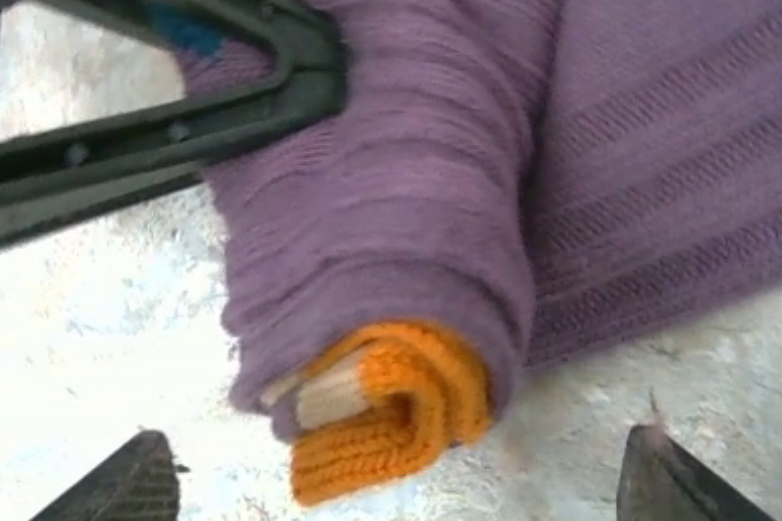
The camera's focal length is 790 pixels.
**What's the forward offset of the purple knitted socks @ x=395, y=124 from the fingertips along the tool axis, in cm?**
4.0 centimeters.

